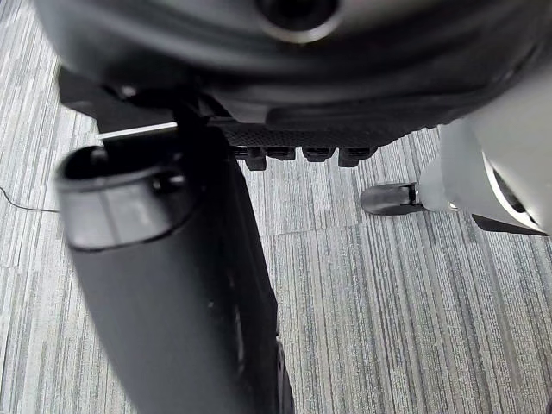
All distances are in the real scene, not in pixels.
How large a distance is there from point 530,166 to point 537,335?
0.51 m

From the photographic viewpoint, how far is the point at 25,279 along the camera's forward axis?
2.851 feet

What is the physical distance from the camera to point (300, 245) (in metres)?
0.59

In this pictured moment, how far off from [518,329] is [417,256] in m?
0.19

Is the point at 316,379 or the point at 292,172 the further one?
the point at 292,172

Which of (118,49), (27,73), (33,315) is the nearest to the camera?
(118,49)

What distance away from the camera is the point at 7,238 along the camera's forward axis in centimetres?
95.1

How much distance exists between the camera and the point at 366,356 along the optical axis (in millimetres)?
502

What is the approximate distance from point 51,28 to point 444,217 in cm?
58.1

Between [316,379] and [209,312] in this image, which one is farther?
[316,379]

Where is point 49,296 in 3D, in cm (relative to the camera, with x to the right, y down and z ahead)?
(-73.2, 26.9, 81.0)

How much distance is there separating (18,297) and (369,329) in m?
1.13

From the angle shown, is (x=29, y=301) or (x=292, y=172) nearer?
(x=292, y=172)

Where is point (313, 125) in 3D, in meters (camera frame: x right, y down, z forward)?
(0.008, -0.022, 0.065)

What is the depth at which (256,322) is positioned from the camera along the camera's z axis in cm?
6.2

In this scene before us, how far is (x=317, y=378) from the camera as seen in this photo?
525mm

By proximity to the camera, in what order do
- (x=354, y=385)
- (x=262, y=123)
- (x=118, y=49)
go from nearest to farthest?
1. (x=118, y=49)
2. (x=262, y=123)
3. (x=354, y=385)

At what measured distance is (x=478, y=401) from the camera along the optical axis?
0.43 meters

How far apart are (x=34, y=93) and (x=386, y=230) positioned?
151.2 centimetres

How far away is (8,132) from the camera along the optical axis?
1.13m

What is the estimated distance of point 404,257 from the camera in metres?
0.51

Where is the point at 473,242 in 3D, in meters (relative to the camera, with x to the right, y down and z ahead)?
(0.353, 0.058, 0.477)

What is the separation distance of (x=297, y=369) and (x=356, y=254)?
268 mm
